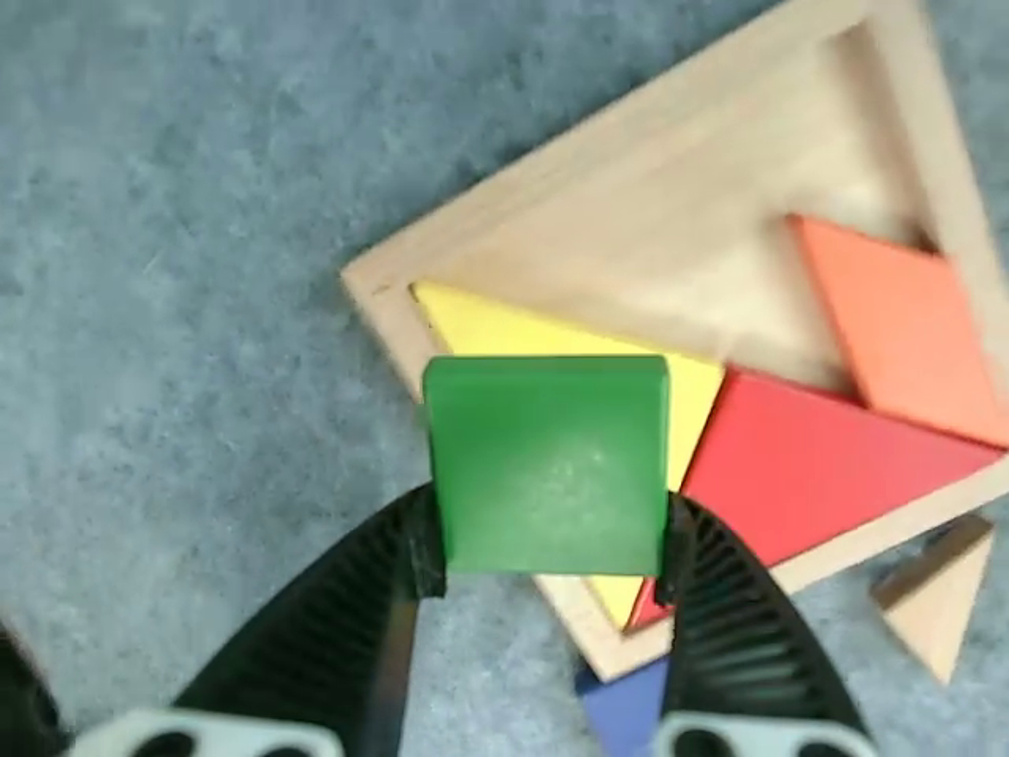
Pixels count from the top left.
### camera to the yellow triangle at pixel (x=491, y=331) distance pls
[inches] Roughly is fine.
6

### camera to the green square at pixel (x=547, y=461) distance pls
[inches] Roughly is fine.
4

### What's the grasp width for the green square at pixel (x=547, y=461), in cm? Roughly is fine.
4

